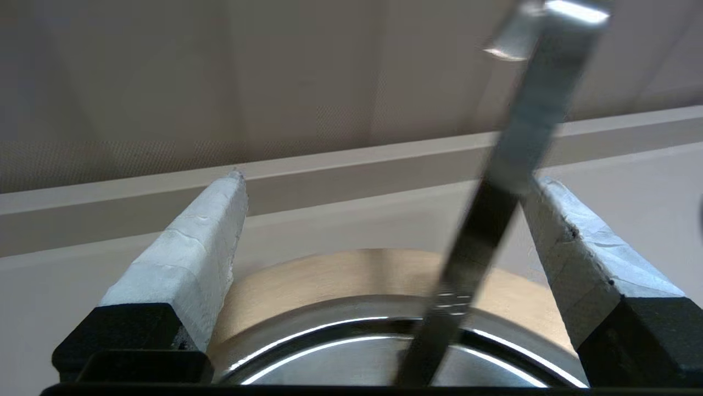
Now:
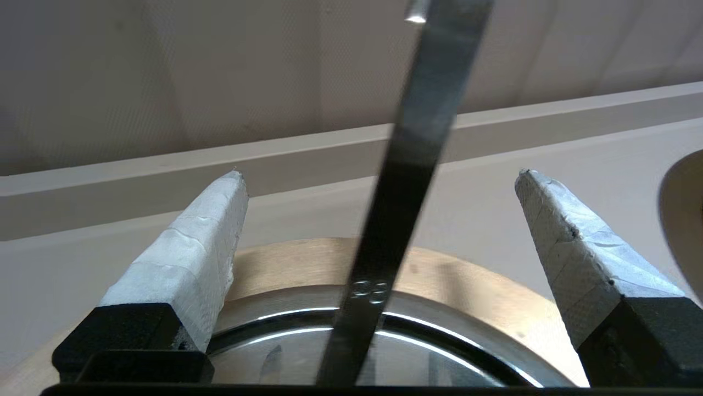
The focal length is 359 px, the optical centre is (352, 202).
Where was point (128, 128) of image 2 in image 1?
[167, 141]
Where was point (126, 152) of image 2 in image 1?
[163, 163]
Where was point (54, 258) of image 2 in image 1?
[97, 266]
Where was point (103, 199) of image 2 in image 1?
[144, 210]
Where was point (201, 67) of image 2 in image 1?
[239, 83]
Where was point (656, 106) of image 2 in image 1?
[674, 119]
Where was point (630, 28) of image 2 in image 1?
[649, 43]
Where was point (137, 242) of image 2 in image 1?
hidden
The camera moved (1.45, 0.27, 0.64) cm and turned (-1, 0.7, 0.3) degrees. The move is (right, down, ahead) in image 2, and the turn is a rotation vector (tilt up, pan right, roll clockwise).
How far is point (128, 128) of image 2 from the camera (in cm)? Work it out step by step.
Same point in image 1: (167, 141)
Lens distortion: small
Without the rotation = (167, 141) rotated by (1, -0.7, -0.3) degrees = (160, 135)
Disparity in x = 160 - 128 = 32 px
Pixels from centre = 160 - 352 = -192 px
Depth = (focal length * move right - pixels from centre * move ahead) / disparity = (359 * 1.45 - (-192) * 0.64) / 32 = (520.55 - (-122.88)) / 32 = 643.43 / 32 = 20.1 cm
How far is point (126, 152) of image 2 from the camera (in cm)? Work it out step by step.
Same point in image 1: (163, 163)
Lens distortion: small
Without the rotation = (163, 163) rotated by (1, -0.7, -0.3) degrees = (157, 157)
Disparity in x = 157 - 126 = 31 px
Pixels from centre = 157 - 352 = -195 px
Depth = (focal length * move right - pixels from centre * move ahead) / disparity = (359 * 1.45 - (-195) * 0.64) / 31 = (520.55 - (-124.8)) / 31 = 645.35 / 31 = 20.8 cm
